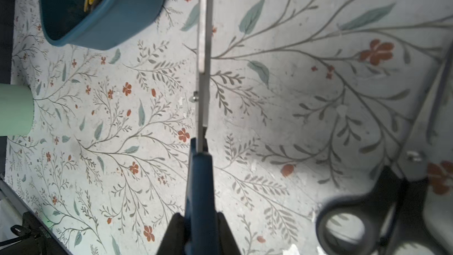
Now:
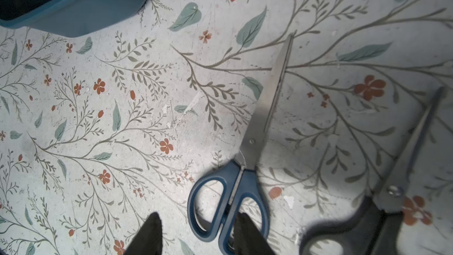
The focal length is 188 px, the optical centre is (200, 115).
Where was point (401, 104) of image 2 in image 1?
[413, 63]
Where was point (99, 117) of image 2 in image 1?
[127, 115]
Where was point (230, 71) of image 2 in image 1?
[235, 58]
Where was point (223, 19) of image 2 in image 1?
[227, 13]
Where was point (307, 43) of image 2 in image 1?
[306, 19]
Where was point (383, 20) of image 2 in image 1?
out of view
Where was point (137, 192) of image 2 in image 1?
[160, 180]
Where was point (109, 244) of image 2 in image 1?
[139, 230]
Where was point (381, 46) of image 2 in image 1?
[384, 8]
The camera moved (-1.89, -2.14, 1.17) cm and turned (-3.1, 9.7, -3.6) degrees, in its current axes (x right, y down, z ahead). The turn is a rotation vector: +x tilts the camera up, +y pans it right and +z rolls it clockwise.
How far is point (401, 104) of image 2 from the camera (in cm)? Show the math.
In image 1: (413, 63)
Lens distortion: small
With the camera's turn undone = (413, 63) rotated by (3.1, -9.7, 3.6) degrees = (356, 72)
Parallax in x = 356 − 401 = -45 px
Pixels from centre = 356 − 200 = 156 px
Depth = (focal length × move right − pixels from centre × move ahead) ÷ parallax = (188 × (-1.89) − 156 × 1.17) ÷ (-45) = (-355.32 − 182.52) ÷ (-45) = -537.84 ÷ (-45) = 12.0 cm
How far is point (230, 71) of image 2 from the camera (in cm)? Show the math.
In image 1: (235, 58)
Lens distortion: small
With the camera's turn undone = (235, 58) rotated by (3.1, -9.7, 3.6) degrees = (207, 49)
Parallax in x = 207 − 230 = -23 px
Pixels from centre = 207 − 200 = 7 px
Depth = (focal length × move right − pixels from centre × move ahead) ÷ parallax = (188 × (-1.89) − 7 × 1.17) ÷ (-23) = (-355.32 − 8.19) ÷ (-23) = -363.51 ÷ (-23) = 15.8 cm
